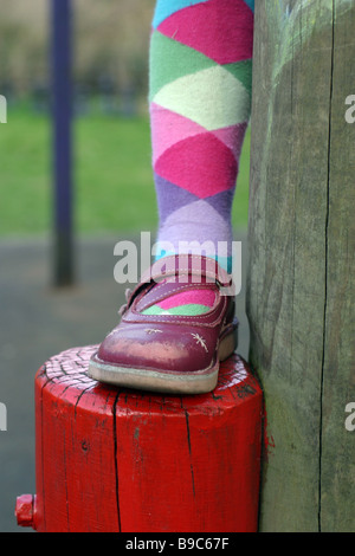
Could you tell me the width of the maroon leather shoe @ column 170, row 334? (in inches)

3.0 in

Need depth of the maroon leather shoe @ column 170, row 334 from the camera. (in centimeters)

64.4 cm

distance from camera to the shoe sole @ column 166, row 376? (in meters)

0.627 m

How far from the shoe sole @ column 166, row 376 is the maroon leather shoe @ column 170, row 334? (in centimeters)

3.0 cm

